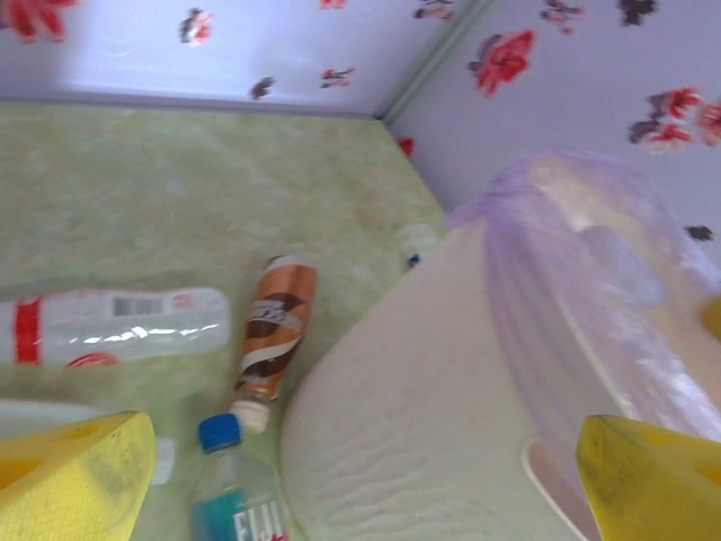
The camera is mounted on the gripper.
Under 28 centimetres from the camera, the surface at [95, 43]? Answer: no
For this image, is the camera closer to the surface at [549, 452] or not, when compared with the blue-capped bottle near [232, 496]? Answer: yes
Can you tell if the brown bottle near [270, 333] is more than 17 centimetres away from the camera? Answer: yes
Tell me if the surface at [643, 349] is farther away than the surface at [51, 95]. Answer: no
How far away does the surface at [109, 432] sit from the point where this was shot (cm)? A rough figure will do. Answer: Somewhere near 8 centimetres.
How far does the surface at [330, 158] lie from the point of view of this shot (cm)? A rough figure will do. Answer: The depth is 68 centimetres.
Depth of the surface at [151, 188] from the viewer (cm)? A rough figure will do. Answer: Its depth is about 46 centimetres.
